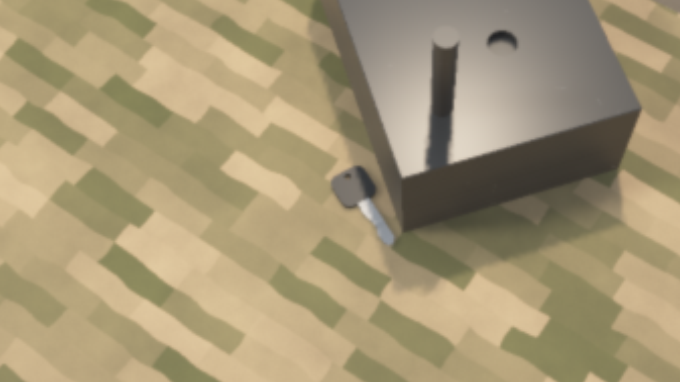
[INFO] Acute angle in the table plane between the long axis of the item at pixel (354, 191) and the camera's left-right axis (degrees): 60
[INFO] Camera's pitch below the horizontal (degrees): 64
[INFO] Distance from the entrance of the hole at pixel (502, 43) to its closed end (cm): 0.6
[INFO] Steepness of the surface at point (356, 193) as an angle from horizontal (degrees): 1
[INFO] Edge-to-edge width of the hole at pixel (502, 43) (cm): 1.7
